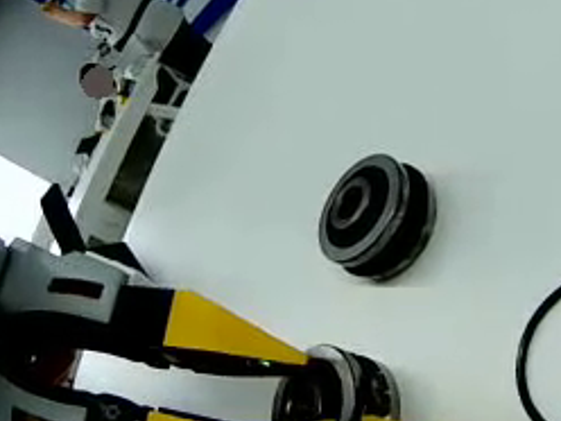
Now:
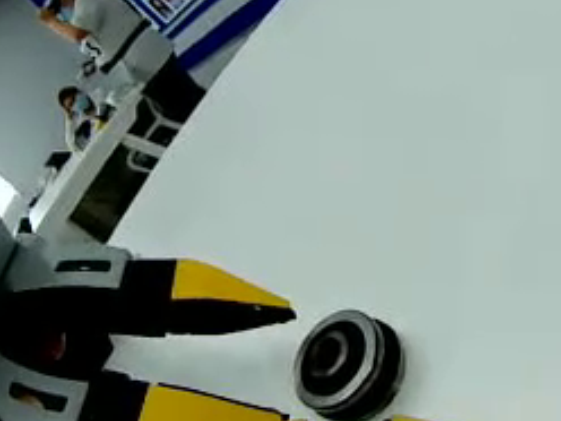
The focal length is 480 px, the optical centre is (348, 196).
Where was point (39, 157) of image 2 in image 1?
[69, 146]
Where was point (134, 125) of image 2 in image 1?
[157, 94]
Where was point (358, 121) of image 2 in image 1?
[362, 7]
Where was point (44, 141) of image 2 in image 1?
[72, 129]
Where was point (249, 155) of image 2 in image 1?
[264, 71]
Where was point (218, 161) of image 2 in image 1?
[235, 87]
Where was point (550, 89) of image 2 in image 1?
out of view
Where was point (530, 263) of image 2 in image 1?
[550, 75]
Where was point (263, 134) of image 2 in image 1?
[274, 49]
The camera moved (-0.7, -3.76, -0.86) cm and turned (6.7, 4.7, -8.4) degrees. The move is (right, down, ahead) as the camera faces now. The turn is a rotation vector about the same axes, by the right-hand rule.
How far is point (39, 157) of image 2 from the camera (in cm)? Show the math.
Match in image 1: (69, 146)
Lens distortion: too large to triangulate
Depth: about 348.1 cm
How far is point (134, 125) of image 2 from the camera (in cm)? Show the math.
Match in image 1: (157, 94)
Lens distortion: too large to triangulate
Depth: about 194.5 cm
